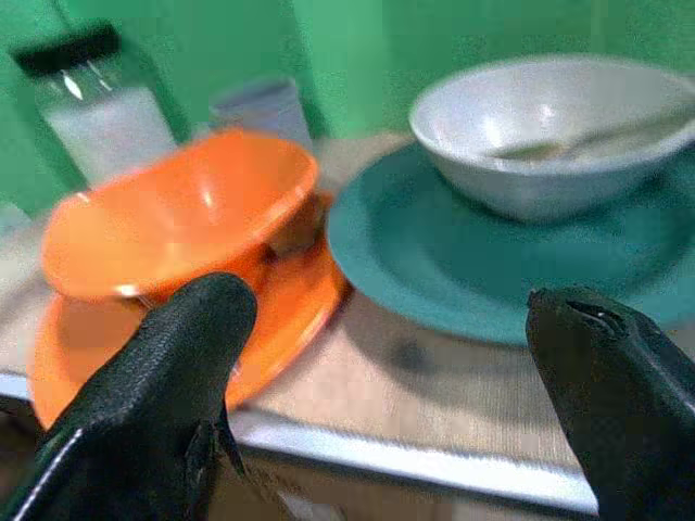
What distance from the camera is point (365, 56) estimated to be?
0.420 metres

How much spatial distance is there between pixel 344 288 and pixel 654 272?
16.2 cm

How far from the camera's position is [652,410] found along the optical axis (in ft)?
0.203

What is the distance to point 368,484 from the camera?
207mm

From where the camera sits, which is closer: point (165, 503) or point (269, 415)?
point (165, 503)

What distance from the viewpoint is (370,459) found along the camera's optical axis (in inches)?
7.88

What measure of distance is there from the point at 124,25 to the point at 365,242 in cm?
40.0

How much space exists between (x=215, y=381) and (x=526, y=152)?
11.69 inches

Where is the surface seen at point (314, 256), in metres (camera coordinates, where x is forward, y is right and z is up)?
(0.307, -0.026, 0.004)

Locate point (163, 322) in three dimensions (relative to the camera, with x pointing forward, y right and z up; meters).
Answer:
(0.073, -0.031, -0.010)

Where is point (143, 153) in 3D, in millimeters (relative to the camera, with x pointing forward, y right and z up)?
(471, -223, 117)

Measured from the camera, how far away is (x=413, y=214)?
1.018 feet

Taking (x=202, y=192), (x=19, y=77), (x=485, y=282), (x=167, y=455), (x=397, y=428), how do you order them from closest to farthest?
(x=167, y=455) < (x=397, y=428) < (x=485, y=282) < (x=202, y=192) < (x=19, y=77)

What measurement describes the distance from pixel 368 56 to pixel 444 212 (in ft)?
0.664

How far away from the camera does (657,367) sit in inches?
2.51

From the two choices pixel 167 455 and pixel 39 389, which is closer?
pixel 167 455

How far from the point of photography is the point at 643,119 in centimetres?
26.7

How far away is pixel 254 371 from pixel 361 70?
0.320 m

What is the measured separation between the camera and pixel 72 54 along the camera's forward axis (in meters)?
0.407

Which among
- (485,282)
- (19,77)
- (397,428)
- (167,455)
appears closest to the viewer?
(167,455)

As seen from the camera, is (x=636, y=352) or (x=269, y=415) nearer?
(x=636, y=352)

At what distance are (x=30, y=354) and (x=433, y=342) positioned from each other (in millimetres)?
274

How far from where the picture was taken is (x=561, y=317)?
8.6 cm
